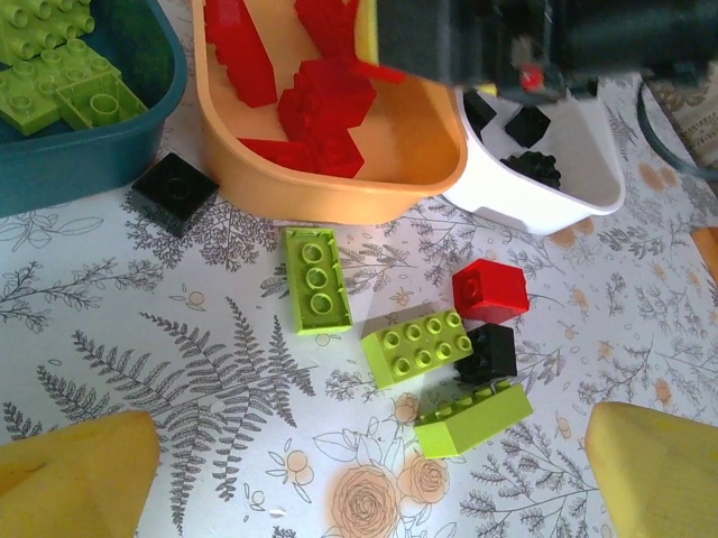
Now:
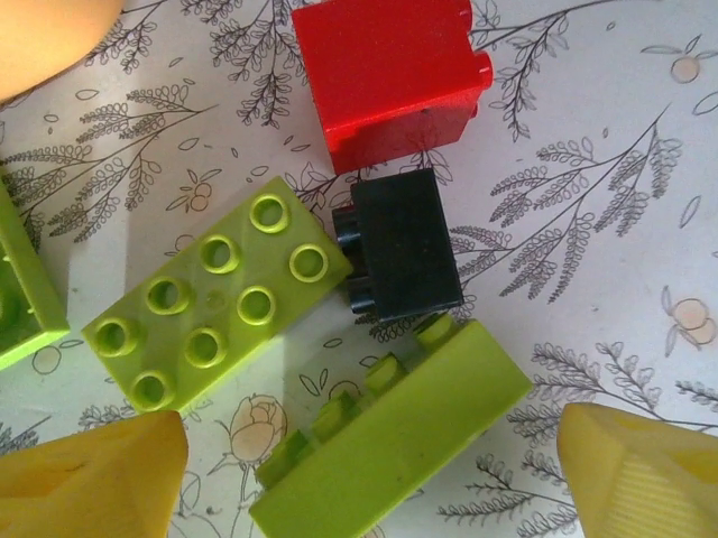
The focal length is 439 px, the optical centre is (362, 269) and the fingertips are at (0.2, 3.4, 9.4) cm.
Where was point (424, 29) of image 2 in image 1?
[514, 285]
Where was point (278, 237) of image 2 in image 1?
[454, 329]
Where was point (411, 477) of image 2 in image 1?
[496, 429]
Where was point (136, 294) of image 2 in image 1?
[400, 327]
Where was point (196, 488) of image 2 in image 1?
[376, 426]
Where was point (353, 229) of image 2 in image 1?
[479, 338]
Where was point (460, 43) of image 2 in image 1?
[523, 294]
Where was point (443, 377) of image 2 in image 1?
[508, 398]
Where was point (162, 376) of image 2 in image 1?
[408, 362]
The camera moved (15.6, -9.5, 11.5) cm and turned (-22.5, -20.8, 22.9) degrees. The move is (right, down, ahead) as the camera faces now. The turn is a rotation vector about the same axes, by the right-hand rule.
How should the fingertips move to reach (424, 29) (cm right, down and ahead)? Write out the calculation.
Match in image 1: (514, 285)
Lens distortion: small
Without the rotation = (514, 285) rotated by (22.5, 20.8, -22.9) degrees = (707, -36)
Disparity in x = 707 − 424 = 283 px
Pixels from centre = 707 − 362 = 345 px
Depth = (focal length × move right − pixels from centre × move ahead) / disparity = (439 × 15.6 − 345 × 11.5) / 283 = (6848.4 − 3967.5) / 283 = 2880.9 / 283 = 10.2 cm
Right of the camera = (x − centre x) × depth / focal length = (424 − 362) × 10.2 / 439 = 1.4 cm
Down from the camera = (y − centre y) × depth / focal length = (29 − 269) × 10.2 / 439 = -5.6 cm
From the fingertips = (right, down, depth) − fingertips = (1.4, -5.6, 10.2) − (0.2, 3.4, 9.4) = (1.2, -9.0, 0.8) cm
Would closing now pinch that exact spot? no
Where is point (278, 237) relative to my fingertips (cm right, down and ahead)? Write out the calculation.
Match in image 1: (454, 329)
Lens distortion: small
Without the rotation = (454, 329) rotated by (22.5, 20.8, -22.9) degrees = (632, 64)
Disparity in x = 632 − 278 = 354 px
Pixels from centre = 632 − 362 = 270 px
Depth = (focal length × move right − pixels from centre × move ahead) / disparity = (439 × 15.6 − 270 × 11.5) / 354 = (6848.4 − 3105) / 354 = 3743.4 / 354 = 10.6 cm
Right of the camera = (x − centre x) × depth / focal length = (278 − 362) × 10.6 / 439 = -2.0 cm
Down from the camera = (y − centre y) × depth / focal length = (237 − 269) × 10.6 / 439 = -0.8 cm
From the fingertips = (right, down, depth) − fingertips = (-2.0, -0.8, 10.6) − (0.2, 3.4, 9.4) = (-2.2, -4.2, 1.2) cm
Would closing now pinch that exact spot? no
